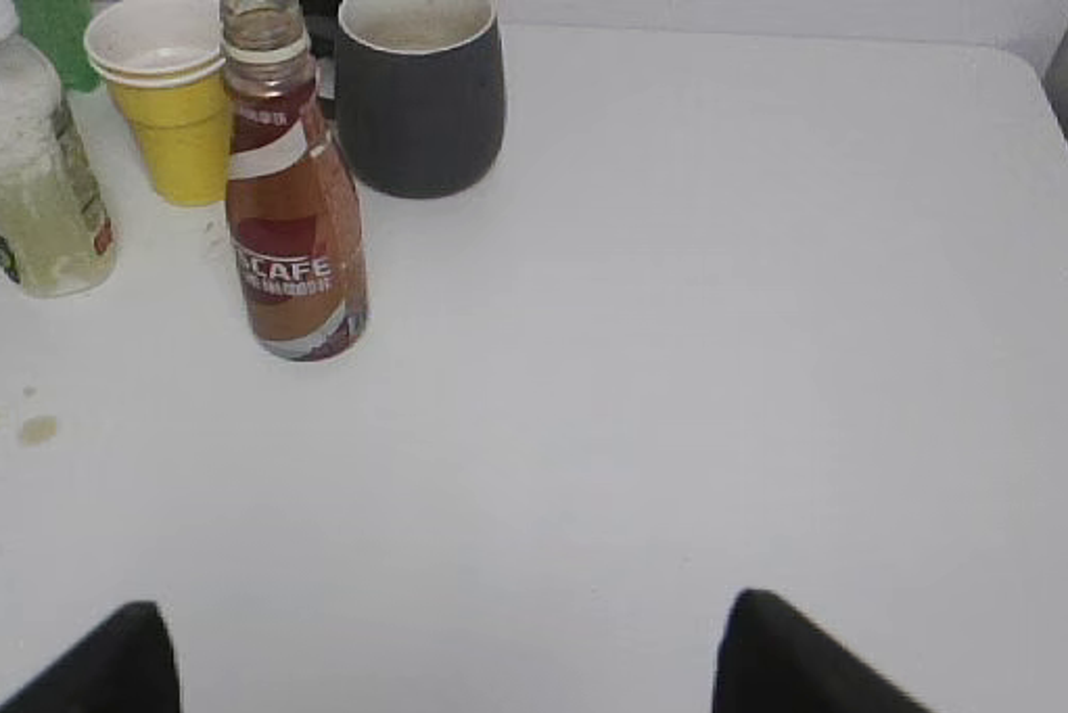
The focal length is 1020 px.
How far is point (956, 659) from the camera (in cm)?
37.4
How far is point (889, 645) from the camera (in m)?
0.38
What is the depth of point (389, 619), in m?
0.39
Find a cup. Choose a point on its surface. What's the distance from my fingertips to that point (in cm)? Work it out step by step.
Where the fingertips would meet: at (452, 679), depth ≈ 12.1 cm
Cup: at (419, 61), depth ≈ 47.7 cm
Ahead = object depth - fingertip depth = 47.7 - 12.1 = 35.6 cm
Right of the fingertips ≈ -1.9 cm
Down from the fingertips ≈ -21.2 cm
Straight-line distance = sqrt(ahead^2 + right^2 + down^2) = sqrt(35.6^2 + (-1.9)^2 + (-21.2)^2) = 41.5 cm
